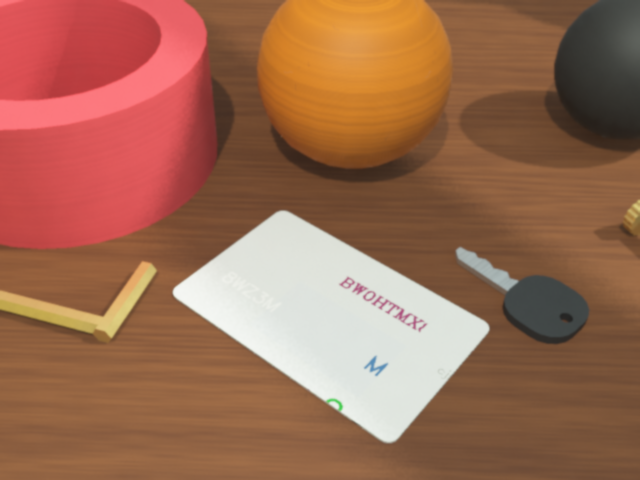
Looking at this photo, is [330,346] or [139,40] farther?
[139,40]

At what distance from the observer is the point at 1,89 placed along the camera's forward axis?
0.289 metres

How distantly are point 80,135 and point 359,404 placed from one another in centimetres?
11.5

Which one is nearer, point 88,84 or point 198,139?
point 198,139

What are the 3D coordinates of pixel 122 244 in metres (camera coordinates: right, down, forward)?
(-0.067, 0.002, 0.249)

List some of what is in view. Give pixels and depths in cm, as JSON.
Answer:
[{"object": "key", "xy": [533, 301], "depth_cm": 22.8}]

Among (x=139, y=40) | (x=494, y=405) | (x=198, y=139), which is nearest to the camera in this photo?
(x=494, y=405)

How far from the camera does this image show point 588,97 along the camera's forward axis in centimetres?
27.4

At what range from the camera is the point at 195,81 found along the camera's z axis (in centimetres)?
24.7

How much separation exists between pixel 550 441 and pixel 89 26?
22.7 centimetres

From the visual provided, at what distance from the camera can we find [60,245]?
0.246 meters

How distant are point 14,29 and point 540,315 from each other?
22.1cm

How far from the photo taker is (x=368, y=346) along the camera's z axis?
8.54 inches

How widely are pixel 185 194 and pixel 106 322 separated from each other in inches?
2.53

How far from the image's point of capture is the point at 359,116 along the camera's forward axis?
0.242 meters

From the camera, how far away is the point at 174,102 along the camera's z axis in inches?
9.38

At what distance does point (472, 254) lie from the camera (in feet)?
0.800

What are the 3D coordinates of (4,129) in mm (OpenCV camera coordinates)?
(-93, -32, 214)
